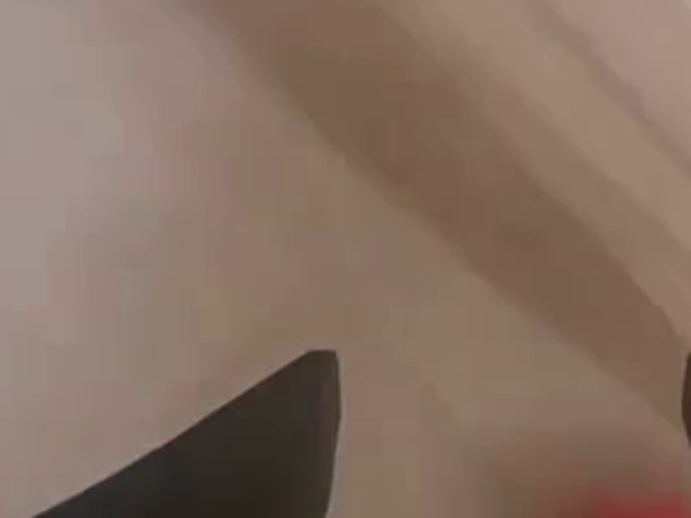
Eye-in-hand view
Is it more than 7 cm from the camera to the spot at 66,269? yes
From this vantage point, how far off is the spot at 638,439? ~17.6 cm
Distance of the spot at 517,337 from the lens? ~17.2 cm
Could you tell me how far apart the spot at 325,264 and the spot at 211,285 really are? ~2.3 cm
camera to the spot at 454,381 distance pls ~17.2 cm
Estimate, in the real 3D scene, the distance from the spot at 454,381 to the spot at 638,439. ~4.8 cm
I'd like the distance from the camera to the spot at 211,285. ~15.8 cm
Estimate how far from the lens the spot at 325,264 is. ~16.2 cm
